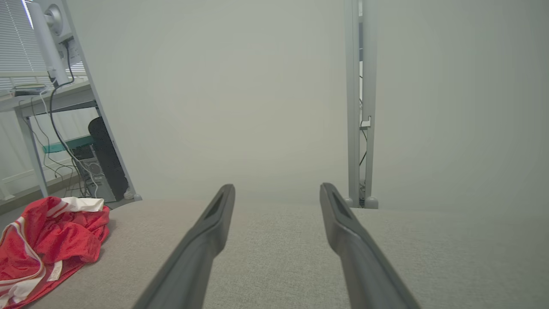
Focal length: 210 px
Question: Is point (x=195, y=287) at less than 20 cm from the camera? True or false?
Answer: True.

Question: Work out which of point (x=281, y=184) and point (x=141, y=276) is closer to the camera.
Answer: Point (x=141, y=276).

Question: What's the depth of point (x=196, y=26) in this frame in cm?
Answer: About 64.2 cm.

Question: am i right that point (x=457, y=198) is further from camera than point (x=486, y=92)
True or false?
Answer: True.

